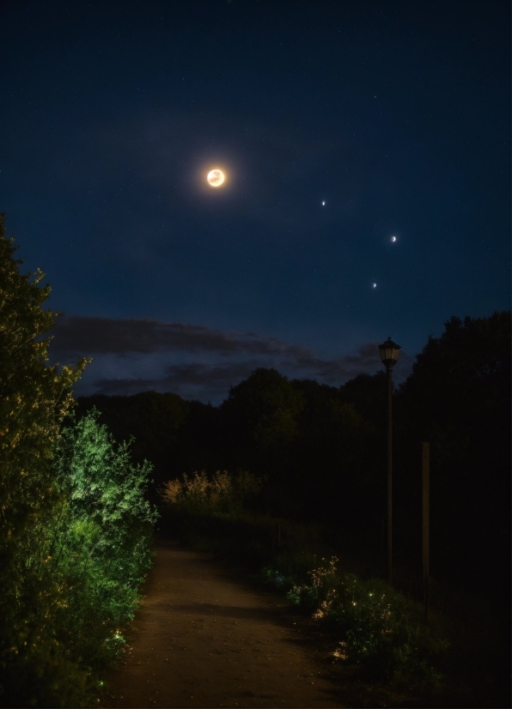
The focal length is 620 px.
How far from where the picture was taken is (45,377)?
646cm

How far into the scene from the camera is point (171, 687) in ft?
22.1

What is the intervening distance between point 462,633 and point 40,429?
7550 millimetres

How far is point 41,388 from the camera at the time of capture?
643 cm

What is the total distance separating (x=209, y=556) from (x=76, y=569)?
14.5 meters

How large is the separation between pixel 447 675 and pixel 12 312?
243 inches

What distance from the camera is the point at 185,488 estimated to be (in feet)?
116

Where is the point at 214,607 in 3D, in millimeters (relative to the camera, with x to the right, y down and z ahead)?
(-778, 4725, 11633)

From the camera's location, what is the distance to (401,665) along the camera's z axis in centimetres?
708

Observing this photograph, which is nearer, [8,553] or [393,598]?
[8,553]

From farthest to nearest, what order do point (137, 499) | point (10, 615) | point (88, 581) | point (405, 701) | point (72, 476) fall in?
point (137, 499) > point (72, 476) > point (88, 581) > point (405, 701) > point (10, 615)

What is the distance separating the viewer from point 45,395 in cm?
655

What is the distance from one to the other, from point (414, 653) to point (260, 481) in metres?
28.5

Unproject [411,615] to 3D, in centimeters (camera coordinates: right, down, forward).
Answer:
(217, 367, 873)

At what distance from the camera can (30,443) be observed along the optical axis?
20.6 feet

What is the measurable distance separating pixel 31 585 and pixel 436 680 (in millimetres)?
4410

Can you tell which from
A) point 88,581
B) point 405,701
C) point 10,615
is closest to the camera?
point 10,615

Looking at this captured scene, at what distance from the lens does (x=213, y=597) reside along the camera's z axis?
500 inches

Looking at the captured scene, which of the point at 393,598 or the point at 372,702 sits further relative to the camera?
the point at 393,598

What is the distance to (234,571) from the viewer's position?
1753cm

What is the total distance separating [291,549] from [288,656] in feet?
26.5

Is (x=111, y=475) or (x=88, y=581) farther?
(x=111, y=475)

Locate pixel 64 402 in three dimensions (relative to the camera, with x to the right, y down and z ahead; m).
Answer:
(-2.22, 0.56, 7.25)
